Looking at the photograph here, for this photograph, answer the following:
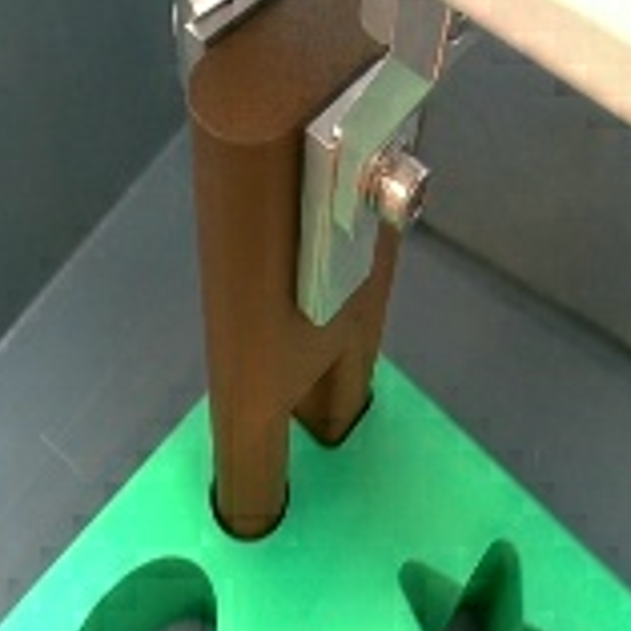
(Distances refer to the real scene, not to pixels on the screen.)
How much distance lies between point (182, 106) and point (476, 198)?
0.565ft

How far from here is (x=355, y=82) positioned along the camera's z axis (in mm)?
116

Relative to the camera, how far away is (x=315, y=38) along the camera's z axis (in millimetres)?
123

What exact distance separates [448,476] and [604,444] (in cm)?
10.1

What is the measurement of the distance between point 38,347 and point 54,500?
0.065 metres

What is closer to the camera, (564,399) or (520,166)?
(564,399)

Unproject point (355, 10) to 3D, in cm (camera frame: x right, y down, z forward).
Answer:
(0.8, -4.6, 12.9)

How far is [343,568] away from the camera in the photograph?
0.199 m

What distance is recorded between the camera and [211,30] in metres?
0.124

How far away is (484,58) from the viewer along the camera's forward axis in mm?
313

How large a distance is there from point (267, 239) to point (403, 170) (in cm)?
2.8

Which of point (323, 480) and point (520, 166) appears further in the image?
point (520, 166)

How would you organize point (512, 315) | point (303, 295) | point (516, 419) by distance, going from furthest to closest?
1. point (512, 315)
2. point (516, 419)
3. point (303, 295)

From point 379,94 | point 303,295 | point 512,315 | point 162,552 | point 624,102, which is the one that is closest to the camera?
point 624,102

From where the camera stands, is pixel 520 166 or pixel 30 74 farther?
pixel 520 166

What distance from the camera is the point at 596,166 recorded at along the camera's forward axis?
29.6cm

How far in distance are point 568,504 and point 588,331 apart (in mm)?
70

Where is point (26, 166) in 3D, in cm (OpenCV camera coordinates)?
(-14.0, -5.4, 29.3)

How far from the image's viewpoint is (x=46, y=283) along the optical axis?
0.314 meters

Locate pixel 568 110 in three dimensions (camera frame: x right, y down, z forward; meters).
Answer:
(0.114, -0.070, 0.299)

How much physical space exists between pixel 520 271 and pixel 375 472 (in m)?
0.138

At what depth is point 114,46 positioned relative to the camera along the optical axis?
0.321 m

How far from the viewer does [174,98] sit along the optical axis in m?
0.363
